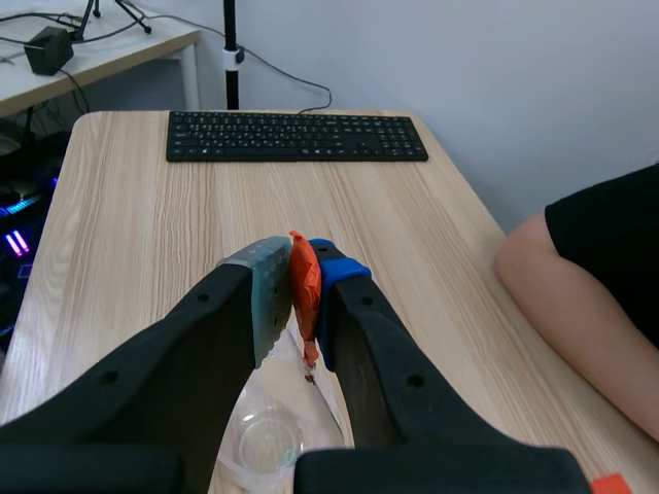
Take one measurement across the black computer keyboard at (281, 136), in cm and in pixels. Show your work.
Physical size ≈ 41.4 cm
Opposite edges: (168, 136), (418, 136)
Size in the image = 418 - 168 = 250 px
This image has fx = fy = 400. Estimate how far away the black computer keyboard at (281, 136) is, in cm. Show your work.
Distance from the camera = focal length · physical size / size in the image = 400 · 41.4 / 250 = 66.2 cm
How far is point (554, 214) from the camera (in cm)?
45.4
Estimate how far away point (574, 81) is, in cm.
63.9
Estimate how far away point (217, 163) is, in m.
0.60
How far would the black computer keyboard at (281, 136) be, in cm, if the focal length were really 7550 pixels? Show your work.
Distance from the camera = focal length · physical size / size in the image = 7550 · 41.4 / 250 = 1250.3 cm
